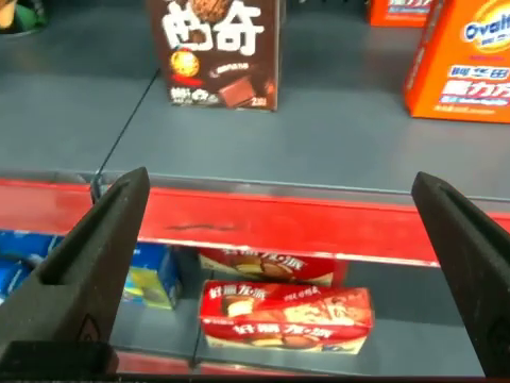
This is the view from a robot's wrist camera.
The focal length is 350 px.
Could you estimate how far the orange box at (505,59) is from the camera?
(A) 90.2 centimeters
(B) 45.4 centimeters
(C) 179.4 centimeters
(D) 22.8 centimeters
D
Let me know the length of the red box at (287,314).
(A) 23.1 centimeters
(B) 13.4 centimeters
A
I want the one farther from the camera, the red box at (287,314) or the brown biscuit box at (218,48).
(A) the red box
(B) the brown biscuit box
A
